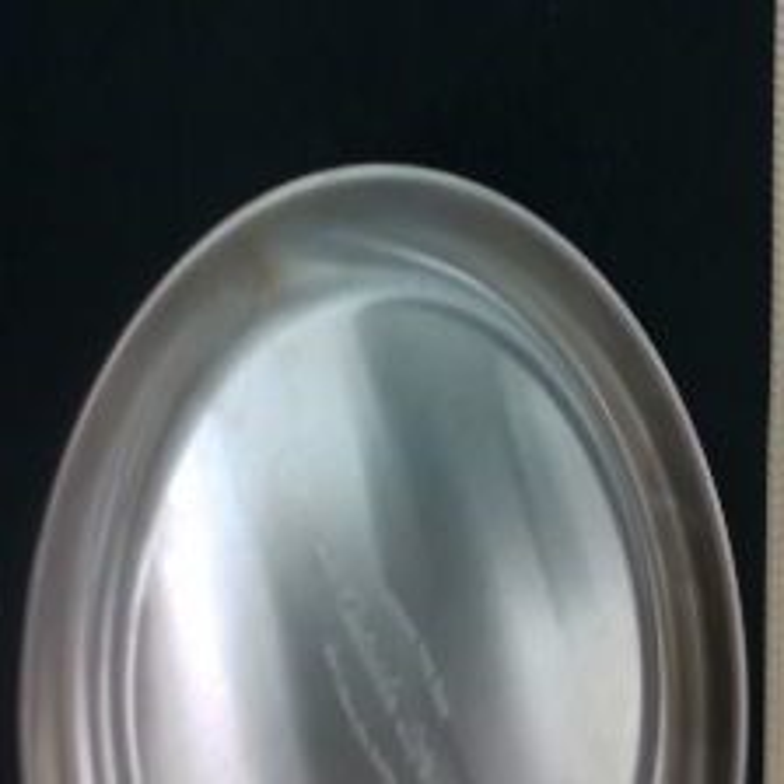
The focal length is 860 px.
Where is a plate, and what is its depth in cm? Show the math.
Position in the image: (386, 481)
Edges: (61, 476), (708, 476)
Apparent span = 708 − 61 = 647 px
Physical span ≈ 15.9 cm
Distance = focal length × physical span / apparent span = 860 × 15.9 / 647 = 21.1 cm
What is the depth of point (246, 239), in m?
0.211
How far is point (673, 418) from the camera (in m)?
0.215
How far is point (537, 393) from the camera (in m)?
0.216
